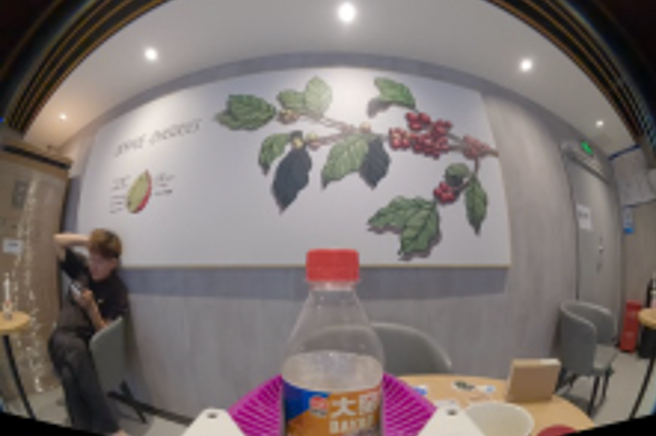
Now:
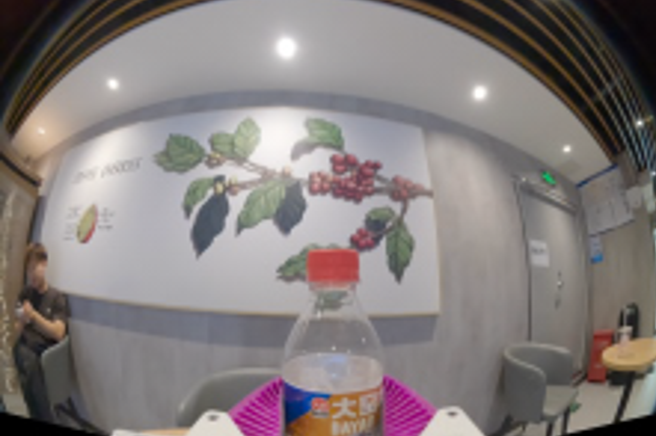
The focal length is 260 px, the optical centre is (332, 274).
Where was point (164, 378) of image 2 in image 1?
[243, 342]
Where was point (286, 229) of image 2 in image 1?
[373, 182]
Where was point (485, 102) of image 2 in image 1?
[530, 74]
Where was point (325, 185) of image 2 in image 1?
[404, 141]
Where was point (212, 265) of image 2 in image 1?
[298, 219]
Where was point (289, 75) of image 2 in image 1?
[350, 38]
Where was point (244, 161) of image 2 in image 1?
[321, 117]
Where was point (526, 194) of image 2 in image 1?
[571, 161]
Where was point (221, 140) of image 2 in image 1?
[291, 98]
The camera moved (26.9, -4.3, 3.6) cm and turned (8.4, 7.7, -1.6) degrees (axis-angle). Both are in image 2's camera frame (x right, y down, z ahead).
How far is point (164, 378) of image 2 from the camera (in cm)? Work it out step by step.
In image 1: (243, 342)
Lens distortion: too large to triangulate
Depth by eye ≈ 110.1 cm
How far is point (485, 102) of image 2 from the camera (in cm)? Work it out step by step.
In image 1: (530, 74)
Lens distortion: too large to triangulate
Depth by eye ≈ 135.6 cm
